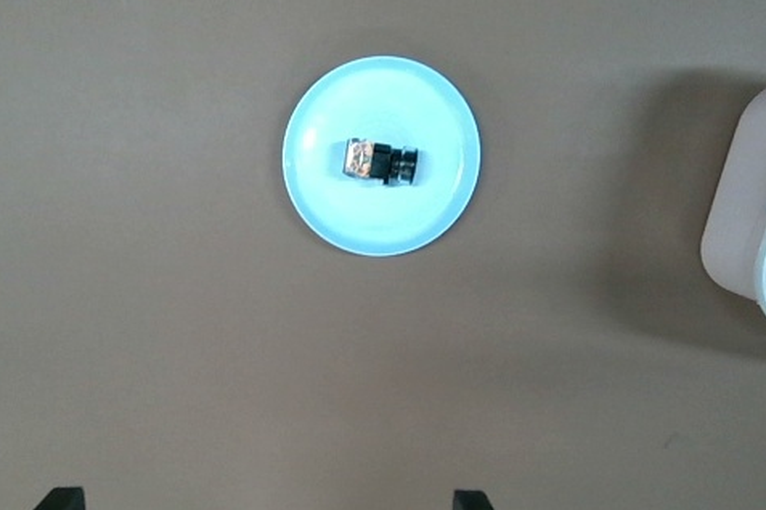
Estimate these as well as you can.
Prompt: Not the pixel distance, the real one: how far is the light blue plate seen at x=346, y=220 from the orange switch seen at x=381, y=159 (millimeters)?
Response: 72 millimeters.

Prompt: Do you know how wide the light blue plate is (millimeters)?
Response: 188 millimeters.

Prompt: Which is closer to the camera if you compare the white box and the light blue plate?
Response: The white box.

